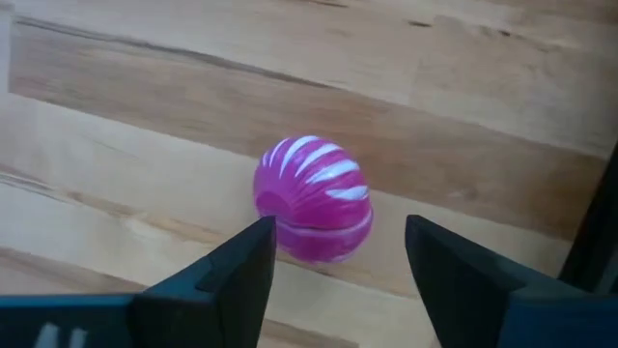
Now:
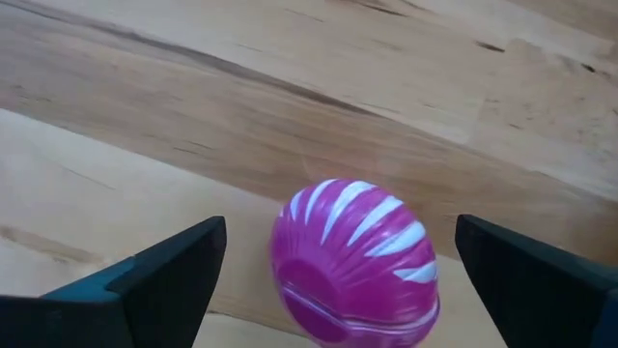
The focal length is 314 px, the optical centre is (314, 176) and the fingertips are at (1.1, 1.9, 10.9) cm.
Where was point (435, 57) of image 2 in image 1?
[375, 37]
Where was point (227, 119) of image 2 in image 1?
[220, 101]
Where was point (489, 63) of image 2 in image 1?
[419, 38]
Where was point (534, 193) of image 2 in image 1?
[467, 140]
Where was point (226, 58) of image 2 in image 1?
[215, 55]
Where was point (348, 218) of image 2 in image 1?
[296, 159]
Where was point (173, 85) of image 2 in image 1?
[178, 79]
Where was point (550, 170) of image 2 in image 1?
[479, 120]
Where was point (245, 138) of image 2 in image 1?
[235, 114]
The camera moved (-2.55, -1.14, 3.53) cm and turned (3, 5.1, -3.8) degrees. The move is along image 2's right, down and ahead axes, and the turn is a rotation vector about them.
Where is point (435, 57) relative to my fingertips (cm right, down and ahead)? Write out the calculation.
Same point in image 1: (375, 37)
Lens distortion: small
Corrected for the turn = (375, 37) rotated by (-3, -5.1, 3.8) degrees = (354, 61)
Shift in x = 354 − 435 = -81 px
Pixels from centre = 354 − 314 = 40 px
Depth = (focal length × move right − pixels from centre × move ahead) / shift = (314 × (-2.55) − 40 × 3.53) / (-81) = (-800.7 − 141.2) / (-81) = -941.9 / (-81) = 11.6 cm
Right of the camera = (x − centre x) × depth / focal length = (435 − 314) × 11.6 / 314 = 4.5 cm
Down from the camera = (y − centre y) × depth / focal length = (57 − 176) × 11.6 / 314 = -4.4 cm
Offset = (right, down, depth) − fingertips = (4.5, -4.4, 11.6) − (1.1, 1.9, 10.9) = (3.4, -6.3, 0.7) cm
Would the fingertips close on that exact spot? no
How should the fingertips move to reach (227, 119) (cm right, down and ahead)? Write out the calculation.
Same point in image 1: (220, 101)
Lens distortion: small
Corrected for the turn = (220, 101) rotated by (-3, -5.1, 3.8) degrees = (195, 109)
Shift in x = 195 − 227 = -32 px
Pixels from centre = 195 − 314 = -119 px
Depth = (focal length × move right − pixels from centre × move ahead) / shift = (314 × (-2.55) − (-119) × 3.53) / (-32) = (-800.7 − (-420.07)) / (-32) = -380.63 / (-32) = 11.9 cm
Right of the camera = (x − centre x) × depth / focal length = (227 − 314) × 11.9 / 314 = -3.3 cm
Down from the camera = (y − centre y) × depth / focal length = (119 − 176) × 11.9 / 314 = -2.2 cm
Offset = (right, down, depth) − fingertips = (-3.3, -2.2, 11.9) − (1.1, 1.9, 10.9) = (-4.4, -4.1, 1.0) cm
Would the fingertips close on that exact spot? no
